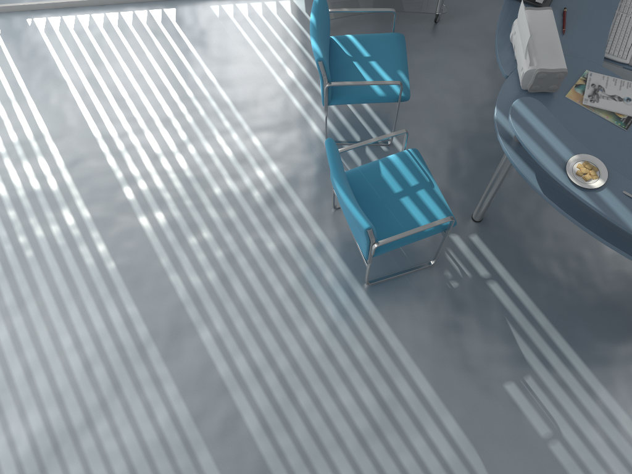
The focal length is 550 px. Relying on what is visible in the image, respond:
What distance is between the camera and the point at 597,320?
2.82 metres

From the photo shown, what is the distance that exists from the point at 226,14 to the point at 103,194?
1.55 meters

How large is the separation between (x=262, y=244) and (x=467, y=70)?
1769 millimetres

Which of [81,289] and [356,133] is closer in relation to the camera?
[81,289]

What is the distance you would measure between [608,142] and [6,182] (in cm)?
322

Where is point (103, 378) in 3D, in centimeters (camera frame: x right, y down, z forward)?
(-106, 70, 273)

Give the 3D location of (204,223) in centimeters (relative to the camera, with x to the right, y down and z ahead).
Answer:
(-63, -8, 310)

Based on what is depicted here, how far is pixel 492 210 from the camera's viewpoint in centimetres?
310

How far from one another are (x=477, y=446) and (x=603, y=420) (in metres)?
0.62

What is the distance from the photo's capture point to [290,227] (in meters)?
3.07

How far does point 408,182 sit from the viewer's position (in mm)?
2721

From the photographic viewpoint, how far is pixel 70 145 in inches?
131

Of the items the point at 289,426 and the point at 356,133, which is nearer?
the point at 289,426

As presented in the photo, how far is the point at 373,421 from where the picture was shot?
2.62m

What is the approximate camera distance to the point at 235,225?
3.09m

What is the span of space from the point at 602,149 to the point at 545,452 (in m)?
1.41

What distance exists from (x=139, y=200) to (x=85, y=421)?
48.3 inches

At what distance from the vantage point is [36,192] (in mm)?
3199

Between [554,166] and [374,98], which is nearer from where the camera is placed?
[554,166]

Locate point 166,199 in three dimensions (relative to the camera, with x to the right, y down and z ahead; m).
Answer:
(-0.87, -0.22, 3.17)

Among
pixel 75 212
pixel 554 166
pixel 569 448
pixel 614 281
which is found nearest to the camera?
pixel 554 166

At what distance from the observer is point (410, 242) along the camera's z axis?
8.57 feet

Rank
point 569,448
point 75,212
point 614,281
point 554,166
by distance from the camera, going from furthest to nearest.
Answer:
1. point 75,212
2. point 614,281
3. point 569,448
4. point 554,166
